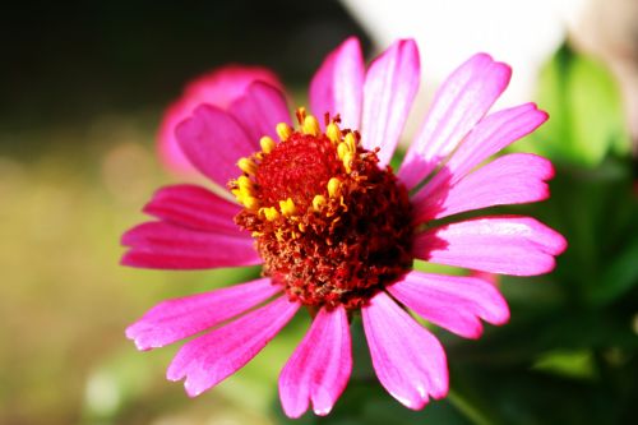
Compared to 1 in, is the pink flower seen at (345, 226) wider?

Yep.

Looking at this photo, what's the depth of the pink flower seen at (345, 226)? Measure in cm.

15.7 cm.

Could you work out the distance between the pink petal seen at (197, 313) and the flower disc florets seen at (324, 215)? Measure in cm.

1.9 cm.

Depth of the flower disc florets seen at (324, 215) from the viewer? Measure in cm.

15.5 cm.

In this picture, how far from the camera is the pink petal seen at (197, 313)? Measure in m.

0.152 m.

